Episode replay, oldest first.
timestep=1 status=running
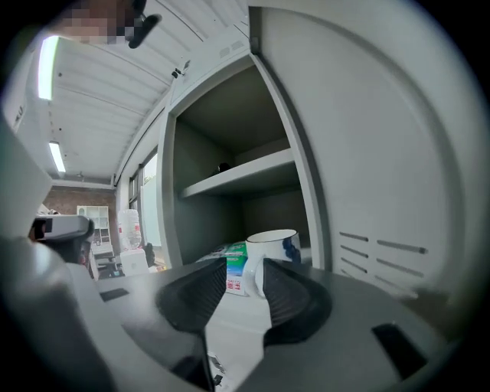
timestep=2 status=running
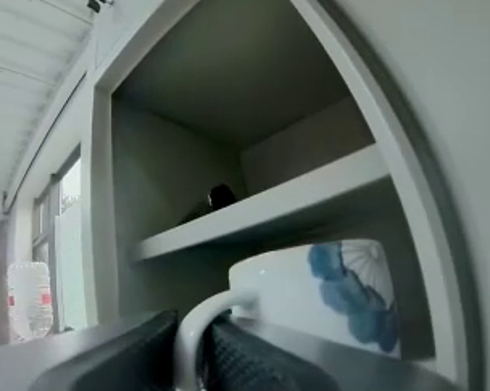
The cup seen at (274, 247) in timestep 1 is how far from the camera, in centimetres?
Approximately 13.0 cm
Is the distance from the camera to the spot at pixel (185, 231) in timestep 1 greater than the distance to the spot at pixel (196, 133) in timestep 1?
No
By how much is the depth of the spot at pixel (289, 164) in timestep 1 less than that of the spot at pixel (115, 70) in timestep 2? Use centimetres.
9.0 cm
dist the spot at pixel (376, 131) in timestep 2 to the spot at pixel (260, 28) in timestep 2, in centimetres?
Approximately 25.6 cm
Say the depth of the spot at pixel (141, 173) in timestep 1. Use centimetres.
Approximately 211.3 cm
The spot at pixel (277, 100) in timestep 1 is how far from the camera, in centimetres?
Approximately 10.6 cm
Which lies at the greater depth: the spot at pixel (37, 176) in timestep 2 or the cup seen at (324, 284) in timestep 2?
The spot at pixel (37, 176) in timestep 2
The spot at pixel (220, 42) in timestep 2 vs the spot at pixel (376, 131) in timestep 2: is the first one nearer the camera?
No
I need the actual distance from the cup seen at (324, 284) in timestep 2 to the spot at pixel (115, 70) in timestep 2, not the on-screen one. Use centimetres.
Approximately 31.0 cm
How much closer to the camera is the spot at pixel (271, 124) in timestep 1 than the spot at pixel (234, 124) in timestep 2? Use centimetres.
9.7 cm
